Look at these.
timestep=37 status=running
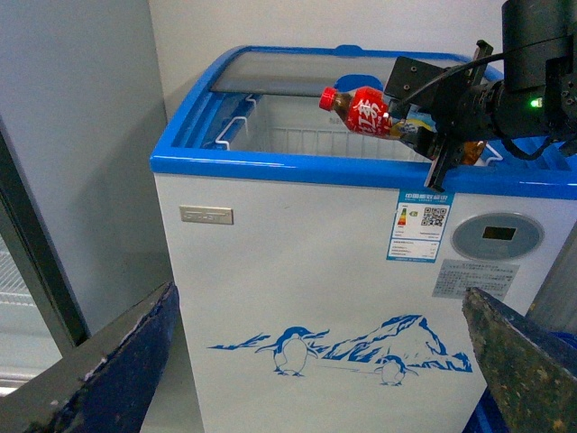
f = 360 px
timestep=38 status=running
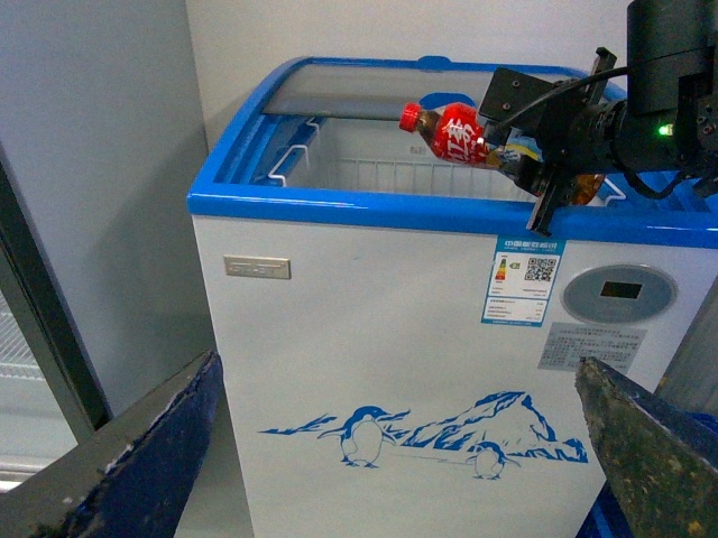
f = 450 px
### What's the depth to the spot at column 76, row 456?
About 6.6 centimetres.

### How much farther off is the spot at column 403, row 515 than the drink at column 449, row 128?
About 30.6 centimetres further away.

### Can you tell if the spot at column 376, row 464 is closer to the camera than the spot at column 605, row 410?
no

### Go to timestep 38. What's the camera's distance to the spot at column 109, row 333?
About 68.9 centimetres from the camera.

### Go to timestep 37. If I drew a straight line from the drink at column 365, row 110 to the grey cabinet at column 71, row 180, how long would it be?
52.6 centimetres or so.

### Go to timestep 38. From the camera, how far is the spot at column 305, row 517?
Maybe 70.6 centimetres.

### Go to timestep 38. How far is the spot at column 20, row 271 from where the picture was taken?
Maybe 51.8 centimetres.

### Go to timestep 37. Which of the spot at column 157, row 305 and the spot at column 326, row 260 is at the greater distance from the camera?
My answer is the spot at column 326, row 260.

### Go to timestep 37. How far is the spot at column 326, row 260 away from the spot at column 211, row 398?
Somewhere around 40.1 centimetres.

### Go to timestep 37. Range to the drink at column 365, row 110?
I'd say 36.9 centimetres.

